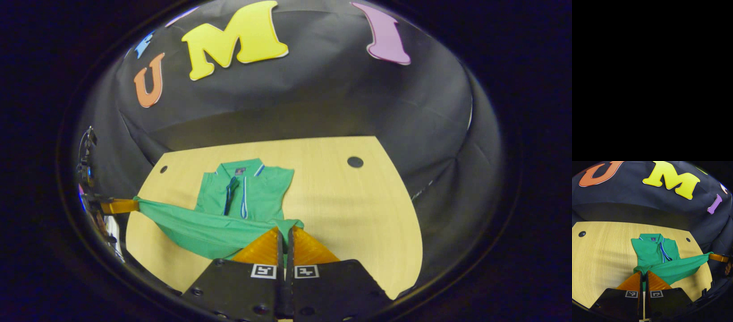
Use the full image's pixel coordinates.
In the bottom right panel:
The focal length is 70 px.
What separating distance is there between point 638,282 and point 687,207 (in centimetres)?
56.1

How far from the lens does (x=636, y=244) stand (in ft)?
1.306

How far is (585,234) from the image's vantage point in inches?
11.85

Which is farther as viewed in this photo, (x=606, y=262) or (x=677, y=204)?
(x=677, y=204)

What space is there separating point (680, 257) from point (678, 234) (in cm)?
28.1

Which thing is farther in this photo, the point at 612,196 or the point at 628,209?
the point at 628,209

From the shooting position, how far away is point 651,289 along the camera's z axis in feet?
0.257

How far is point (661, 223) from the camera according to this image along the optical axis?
1.842 ft

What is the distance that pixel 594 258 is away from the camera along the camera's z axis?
0.824 feet

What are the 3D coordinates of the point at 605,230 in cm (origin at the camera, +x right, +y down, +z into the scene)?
(-30.0, -8.6, 39.0)

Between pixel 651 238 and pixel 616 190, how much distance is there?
0.400 meters

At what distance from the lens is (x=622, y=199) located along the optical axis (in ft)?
1.022

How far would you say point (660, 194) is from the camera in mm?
327

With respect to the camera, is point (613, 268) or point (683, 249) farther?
point (683, 249)

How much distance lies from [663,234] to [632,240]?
258mm

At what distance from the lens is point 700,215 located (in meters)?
0.478

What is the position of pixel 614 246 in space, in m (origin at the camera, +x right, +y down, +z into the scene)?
(-0.201, 0.032, 0.343)
